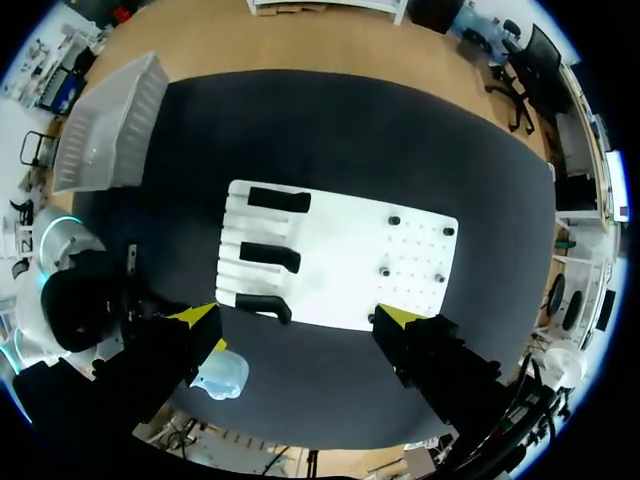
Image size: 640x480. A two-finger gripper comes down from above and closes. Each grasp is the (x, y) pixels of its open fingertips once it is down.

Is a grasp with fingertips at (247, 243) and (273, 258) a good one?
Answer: No

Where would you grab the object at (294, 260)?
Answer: [[270, 272], [275, 235]]

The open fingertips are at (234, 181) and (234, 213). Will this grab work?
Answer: No

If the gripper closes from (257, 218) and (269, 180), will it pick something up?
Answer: Yes

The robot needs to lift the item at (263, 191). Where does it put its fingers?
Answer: [[277, 220], [284, 183]]

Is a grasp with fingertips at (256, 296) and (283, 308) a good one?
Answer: No

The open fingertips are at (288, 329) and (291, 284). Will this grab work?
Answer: Yes

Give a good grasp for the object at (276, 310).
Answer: [[264, 317], [268, 285]]

